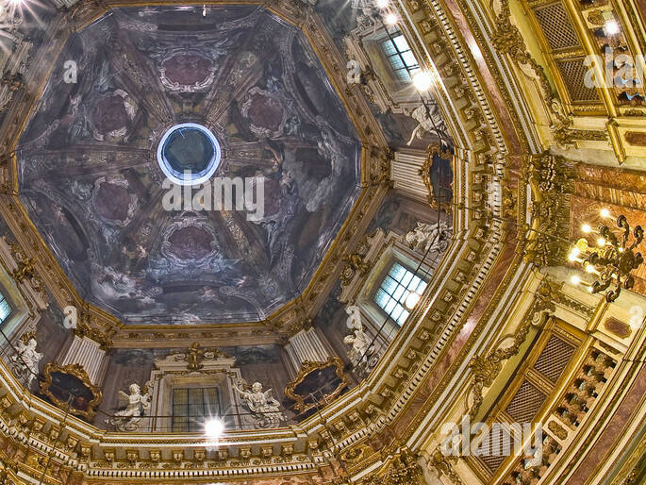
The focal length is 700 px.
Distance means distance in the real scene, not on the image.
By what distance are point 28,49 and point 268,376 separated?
12952 mm

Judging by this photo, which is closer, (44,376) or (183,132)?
(44,376)

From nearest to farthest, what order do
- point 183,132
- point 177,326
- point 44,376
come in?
point 44,376 < point 177,326 < point 183,132

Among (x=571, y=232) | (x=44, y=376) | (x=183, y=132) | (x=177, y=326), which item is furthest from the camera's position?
(x=183, y=132)

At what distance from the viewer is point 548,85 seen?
15.7m

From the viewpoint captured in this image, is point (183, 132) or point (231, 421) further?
point (183, 132)

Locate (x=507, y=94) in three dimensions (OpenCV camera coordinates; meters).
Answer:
(4.04, -3.30, 16.42)

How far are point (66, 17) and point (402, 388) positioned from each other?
600 inches

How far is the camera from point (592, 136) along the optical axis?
15.3 metres

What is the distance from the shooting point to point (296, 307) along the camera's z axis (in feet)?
79.2

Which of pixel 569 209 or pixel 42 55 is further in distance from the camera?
pixel 42 55

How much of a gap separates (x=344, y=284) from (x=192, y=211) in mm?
7869

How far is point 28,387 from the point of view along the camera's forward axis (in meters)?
19.0

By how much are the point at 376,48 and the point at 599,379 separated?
10860 millimetres

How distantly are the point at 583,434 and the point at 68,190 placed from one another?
62.7 ft

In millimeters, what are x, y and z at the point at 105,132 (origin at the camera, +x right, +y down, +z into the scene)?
(-8627, -4362, 26609)

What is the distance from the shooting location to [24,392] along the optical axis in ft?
58.5

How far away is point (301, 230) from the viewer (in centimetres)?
2616

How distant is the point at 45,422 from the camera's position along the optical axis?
697 inches

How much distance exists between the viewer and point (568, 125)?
1570cm

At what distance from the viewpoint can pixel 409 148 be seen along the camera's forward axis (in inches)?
861

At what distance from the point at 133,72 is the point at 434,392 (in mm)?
16591

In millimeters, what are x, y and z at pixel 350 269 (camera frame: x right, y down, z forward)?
(823, 890, 23495)
